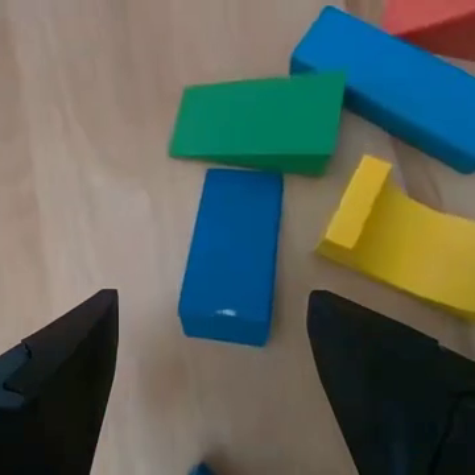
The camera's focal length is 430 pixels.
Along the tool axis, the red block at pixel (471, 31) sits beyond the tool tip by 6 cm.
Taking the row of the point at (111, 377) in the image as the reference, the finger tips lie above it.
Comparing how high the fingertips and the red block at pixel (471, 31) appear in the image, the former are lower.
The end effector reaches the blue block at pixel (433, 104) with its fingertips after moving 8 cm to the right, 5 cm up and 5 cm forward.
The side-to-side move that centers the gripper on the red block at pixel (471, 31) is 9 cm to the right.
